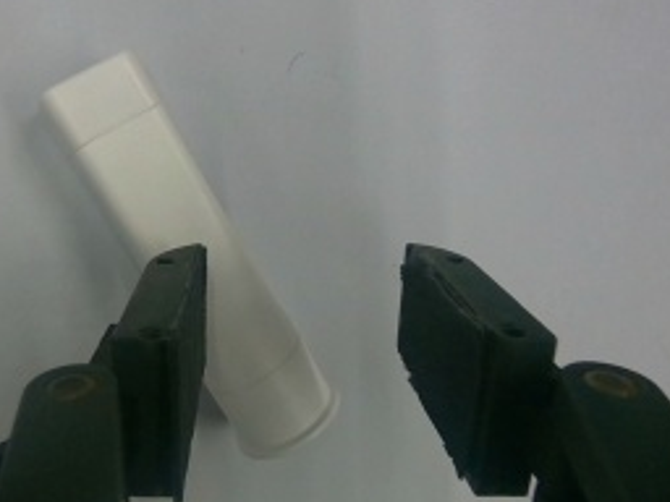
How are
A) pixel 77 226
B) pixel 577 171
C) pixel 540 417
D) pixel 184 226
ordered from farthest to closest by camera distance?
pixel 577 171
pixel 77 226
pixel 184 226
pixel 540 417

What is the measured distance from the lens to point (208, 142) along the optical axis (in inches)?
5.23

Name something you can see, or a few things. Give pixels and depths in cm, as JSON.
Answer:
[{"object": "white tube", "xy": [176, 241], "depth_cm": 9.8}]

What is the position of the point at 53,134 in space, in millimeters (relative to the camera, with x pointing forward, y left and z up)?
(114, 60, 25)

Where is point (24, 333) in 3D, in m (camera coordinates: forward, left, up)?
(0.116, 0.068, -0.018)

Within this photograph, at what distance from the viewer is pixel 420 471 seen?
17.6cm

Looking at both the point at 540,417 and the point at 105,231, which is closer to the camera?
the point at 540,417

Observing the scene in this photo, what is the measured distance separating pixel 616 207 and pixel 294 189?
0.120 m

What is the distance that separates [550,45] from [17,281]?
0.165m

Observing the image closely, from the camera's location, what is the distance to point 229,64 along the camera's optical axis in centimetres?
13.3

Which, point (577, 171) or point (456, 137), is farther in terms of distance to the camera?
point (577, 171)

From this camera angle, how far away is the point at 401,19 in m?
0.156

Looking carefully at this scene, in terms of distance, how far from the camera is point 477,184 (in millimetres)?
175

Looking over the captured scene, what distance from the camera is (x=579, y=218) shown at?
197 mm

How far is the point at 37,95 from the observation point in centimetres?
11.3

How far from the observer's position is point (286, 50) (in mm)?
140

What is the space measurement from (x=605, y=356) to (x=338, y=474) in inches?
4.23

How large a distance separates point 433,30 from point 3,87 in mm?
111
